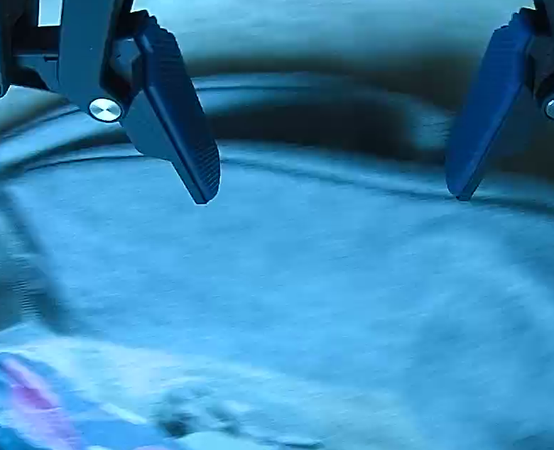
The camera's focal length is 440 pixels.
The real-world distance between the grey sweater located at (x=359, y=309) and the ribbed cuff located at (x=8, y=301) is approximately 243 mm.
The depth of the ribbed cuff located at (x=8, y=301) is 267 mm.
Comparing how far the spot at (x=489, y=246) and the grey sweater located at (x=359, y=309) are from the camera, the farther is the grey sweater located at (x=359, y=309).
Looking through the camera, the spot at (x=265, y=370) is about 270 mm away.
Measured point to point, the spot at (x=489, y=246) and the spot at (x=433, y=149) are 41 mm apart.
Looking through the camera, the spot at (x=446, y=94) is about 148 mm away.
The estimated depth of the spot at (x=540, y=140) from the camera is 143 mm.
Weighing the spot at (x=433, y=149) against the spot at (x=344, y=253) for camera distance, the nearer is the spot at (x=433, y=149).
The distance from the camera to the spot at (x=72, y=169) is 200 mm.
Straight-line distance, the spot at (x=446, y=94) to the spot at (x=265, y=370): 200 mm.
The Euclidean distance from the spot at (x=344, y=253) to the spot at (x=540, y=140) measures 92 mm.
